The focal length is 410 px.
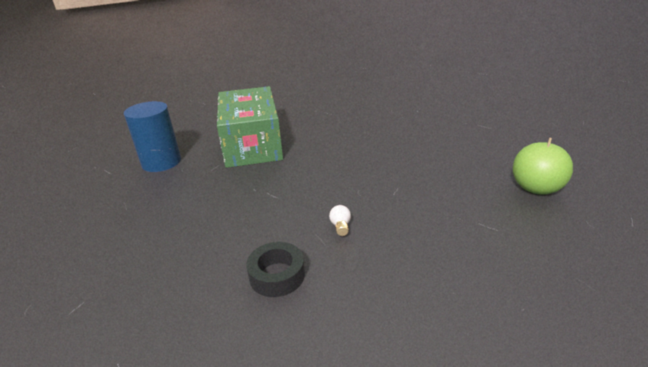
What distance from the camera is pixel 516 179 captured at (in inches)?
18.54

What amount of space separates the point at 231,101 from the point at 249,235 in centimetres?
23.4

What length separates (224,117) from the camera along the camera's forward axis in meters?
0.541

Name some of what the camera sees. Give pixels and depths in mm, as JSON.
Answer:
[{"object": "box", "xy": [248, 127], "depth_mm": 531}, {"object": "cylinder", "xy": [153, 136], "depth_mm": 529}, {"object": "bulb", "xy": [340, 219], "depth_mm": 425}]

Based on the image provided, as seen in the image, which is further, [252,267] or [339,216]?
[339,216]

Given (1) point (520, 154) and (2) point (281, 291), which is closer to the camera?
(2) point (281, 291)

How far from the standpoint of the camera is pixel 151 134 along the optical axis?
527mm

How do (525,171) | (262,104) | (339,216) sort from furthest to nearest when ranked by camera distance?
1. (262,104)
2. (525,171)
3. (339,216)

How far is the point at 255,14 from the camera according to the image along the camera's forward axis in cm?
141.6

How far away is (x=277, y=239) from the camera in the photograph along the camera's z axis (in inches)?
16.88

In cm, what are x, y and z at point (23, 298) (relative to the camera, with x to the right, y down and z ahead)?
(-27.5, 10.5, 37.7)

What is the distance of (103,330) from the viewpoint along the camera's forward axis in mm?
343

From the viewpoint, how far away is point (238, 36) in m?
1.165

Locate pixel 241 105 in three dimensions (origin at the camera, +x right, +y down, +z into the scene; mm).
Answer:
(-114, -108, 571)

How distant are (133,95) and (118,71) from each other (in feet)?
0.601

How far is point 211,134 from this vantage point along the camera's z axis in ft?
2.109

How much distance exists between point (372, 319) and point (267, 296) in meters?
0.095

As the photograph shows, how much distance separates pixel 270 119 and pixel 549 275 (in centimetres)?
35.7
